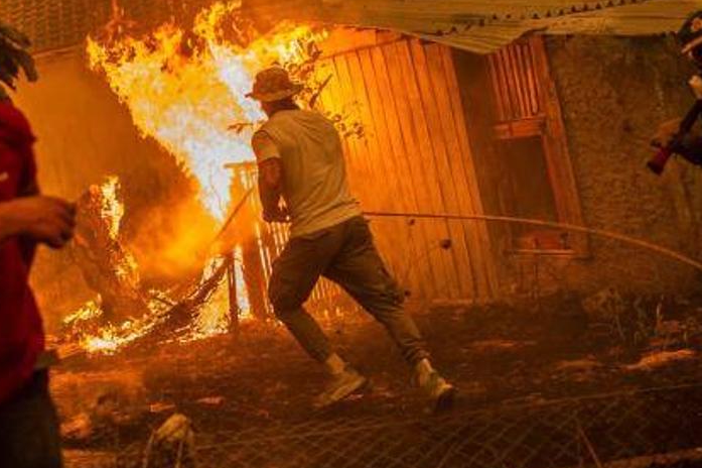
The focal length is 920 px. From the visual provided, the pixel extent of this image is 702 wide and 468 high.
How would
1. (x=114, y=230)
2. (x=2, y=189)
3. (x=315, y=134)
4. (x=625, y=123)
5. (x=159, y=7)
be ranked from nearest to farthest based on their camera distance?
(x=2, y=189) → (x=315, y=134) → (x=625, y=123) → (x=114, y=230) → (x=159, y=7)

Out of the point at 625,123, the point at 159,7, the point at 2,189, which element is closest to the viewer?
the point at 2,189

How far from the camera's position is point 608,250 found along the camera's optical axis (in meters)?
9.00

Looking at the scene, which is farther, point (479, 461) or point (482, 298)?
point (482, 298)

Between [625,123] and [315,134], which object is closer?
[315,134]

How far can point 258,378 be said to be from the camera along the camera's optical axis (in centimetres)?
799

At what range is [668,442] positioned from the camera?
15.4 ft

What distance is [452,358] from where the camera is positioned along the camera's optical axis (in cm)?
799

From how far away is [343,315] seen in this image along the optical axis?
1072 centimetres

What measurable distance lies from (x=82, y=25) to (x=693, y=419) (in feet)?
59.9

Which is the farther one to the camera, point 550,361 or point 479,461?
point 550,361

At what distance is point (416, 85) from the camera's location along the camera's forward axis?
10319 mm

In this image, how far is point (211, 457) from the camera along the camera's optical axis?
518 cm

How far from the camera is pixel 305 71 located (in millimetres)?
11142

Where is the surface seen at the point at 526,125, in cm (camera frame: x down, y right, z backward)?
(-112, 180, -962)

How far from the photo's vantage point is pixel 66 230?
2.27 m

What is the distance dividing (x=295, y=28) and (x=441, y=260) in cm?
337

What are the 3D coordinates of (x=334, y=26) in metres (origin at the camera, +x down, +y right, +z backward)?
(-2.37, -0.19, -10.49)

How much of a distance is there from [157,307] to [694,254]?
21.5 feet

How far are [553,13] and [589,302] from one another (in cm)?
298

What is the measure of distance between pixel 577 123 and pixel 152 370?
15.7ft

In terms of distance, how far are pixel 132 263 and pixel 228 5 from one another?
7964mm

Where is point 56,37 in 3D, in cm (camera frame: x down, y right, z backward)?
(-437, -657, -2011)
